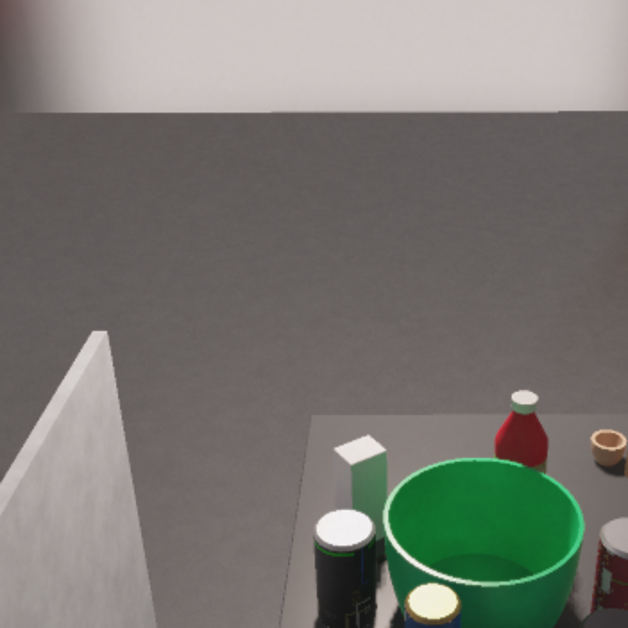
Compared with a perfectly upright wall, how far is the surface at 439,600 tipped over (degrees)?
90
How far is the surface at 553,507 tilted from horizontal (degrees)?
87
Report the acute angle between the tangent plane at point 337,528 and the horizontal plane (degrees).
0
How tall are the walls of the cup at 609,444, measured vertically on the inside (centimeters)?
3
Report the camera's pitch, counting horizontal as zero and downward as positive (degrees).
27
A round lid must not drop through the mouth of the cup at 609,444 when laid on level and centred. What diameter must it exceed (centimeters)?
4
